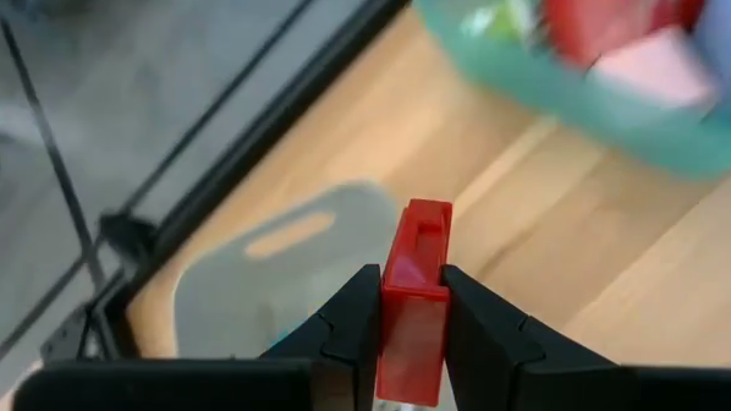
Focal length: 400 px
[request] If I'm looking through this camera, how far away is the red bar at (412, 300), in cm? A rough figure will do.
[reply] Approximately 9 cm
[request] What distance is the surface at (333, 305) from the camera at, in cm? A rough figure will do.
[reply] Approximately 8 cm
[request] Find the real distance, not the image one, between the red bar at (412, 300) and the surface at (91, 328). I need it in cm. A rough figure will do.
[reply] Approximately 35 cm
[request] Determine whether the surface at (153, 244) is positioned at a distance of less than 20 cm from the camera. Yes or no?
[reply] No
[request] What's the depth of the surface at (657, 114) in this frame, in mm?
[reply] Approximately 165 mm
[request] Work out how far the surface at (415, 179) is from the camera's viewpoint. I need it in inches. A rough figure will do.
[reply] Approximately 11 in
